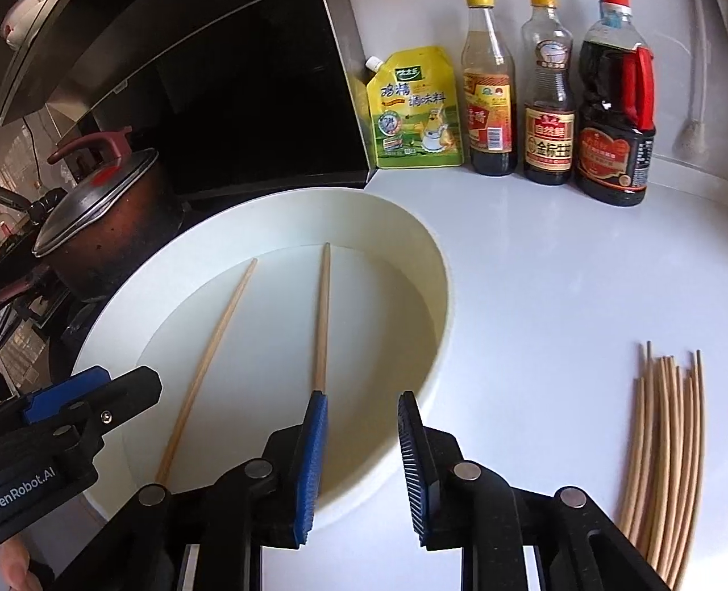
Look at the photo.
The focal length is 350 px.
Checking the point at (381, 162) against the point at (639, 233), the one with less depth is the point at (639, 233).
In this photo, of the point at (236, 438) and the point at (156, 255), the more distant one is the point at (156, 255).
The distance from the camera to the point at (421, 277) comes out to 243mm.
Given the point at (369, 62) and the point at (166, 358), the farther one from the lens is the point at (369, 62).
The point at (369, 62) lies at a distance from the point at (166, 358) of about 442mm.
